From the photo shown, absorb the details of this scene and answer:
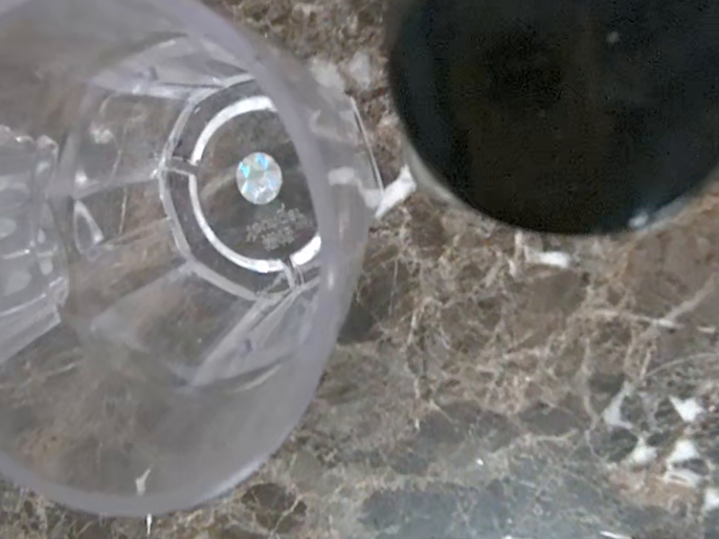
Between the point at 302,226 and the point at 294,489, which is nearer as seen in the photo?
the point at 302,226

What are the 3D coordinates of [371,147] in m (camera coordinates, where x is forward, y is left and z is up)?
(0.190, -0.003, 0.032)

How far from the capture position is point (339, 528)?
217 millimetres

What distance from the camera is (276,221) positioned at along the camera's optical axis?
196 mm

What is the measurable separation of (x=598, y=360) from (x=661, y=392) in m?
0.017

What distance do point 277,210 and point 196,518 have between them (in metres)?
0.097

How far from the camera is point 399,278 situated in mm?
197

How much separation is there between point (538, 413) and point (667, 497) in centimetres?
3.7

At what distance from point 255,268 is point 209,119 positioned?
0.134 feet

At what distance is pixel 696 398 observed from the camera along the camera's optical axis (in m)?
0.187

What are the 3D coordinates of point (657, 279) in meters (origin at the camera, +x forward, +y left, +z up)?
(0.182, -0.075, -0.002)

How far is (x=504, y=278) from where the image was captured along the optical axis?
0.190 m

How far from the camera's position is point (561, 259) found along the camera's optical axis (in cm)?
18.6

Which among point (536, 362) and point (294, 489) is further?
point (294, 489)

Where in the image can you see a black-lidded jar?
(581, 30)

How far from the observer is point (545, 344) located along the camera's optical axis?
0.192m

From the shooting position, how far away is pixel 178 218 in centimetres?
19.0
